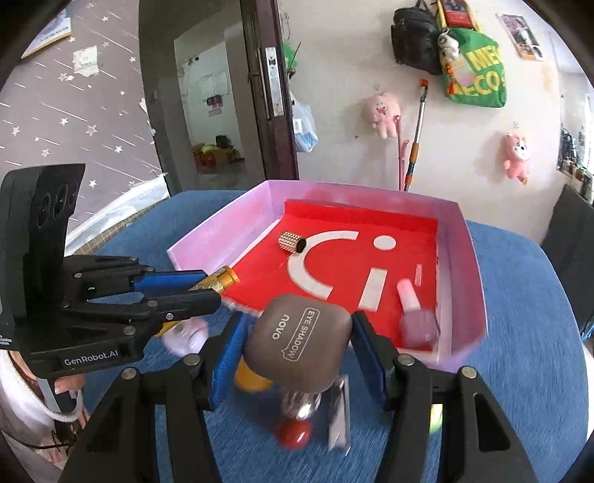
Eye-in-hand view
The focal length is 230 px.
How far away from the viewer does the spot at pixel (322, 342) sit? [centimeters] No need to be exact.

10 cm

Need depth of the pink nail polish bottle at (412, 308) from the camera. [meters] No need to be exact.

0.19 m

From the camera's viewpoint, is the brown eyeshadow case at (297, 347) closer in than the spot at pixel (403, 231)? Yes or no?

yes

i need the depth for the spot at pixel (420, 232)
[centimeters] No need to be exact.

30 cm

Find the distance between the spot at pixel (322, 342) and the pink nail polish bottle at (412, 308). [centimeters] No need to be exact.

14 cm

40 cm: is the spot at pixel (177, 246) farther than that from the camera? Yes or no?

no

